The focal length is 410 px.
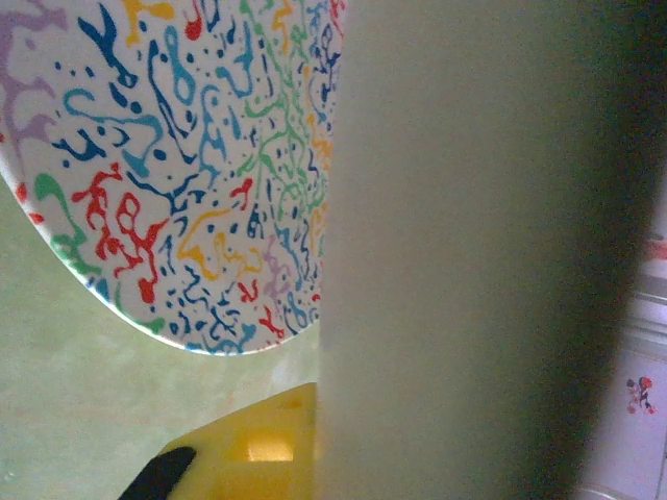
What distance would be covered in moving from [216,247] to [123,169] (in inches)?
1.82

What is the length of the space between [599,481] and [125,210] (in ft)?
2.855

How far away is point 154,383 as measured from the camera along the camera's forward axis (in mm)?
146

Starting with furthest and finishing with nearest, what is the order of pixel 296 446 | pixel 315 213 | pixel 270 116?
pixel 315 213 → pixel 270 116 → pixel 296 446

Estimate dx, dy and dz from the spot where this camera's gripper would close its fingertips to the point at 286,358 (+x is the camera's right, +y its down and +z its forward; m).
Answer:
(-0.027, 0.030, 0.130)

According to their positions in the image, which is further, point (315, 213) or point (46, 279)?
point (315, 213)

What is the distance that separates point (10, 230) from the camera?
96 millimetres

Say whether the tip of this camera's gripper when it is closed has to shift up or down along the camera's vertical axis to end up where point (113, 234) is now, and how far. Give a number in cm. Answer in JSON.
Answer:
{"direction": "up", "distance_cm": 3.4}

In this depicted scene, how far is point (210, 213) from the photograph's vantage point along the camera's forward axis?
0.467 ft

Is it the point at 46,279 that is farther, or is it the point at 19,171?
the point at 46,279

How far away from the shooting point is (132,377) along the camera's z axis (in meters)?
0.137

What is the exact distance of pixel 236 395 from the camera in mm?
192

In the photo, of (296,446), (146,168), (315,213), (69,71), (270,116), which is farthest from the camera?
(315,213)

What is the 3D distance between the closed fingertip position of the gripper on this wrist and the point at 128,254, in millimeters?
67

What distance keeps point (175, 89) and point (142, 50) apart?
0.014m

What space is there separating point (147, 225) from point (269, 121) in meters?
0.066

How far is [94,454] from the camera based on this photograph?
0.426 feet

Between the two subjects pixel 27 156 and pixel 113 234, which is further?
pixel 113 234

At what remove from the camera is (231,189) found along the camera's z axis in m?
0.150

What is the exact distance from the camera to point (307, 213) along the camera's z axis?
0.199m

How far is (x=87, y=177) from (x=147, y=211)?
0.022 meters

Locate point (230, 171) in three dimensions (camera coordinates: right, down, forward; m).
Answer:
(-0.037, -0.028, 0.147)

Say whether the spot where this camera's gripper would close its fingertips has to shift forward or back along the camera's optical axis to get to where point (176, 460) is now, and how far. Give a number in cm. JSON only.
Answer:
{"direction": "back", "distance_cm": 3.7}

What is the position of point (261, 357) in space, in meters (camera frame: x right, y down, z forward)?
(-0.036, 0.054, 0.203)

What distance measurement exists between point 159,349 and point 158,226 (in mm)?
48

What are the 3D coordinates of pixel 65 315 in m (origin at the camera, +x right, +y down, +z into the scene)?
(-0.074, 0.018, 0.112)

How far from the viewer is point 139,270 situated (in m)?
0.117
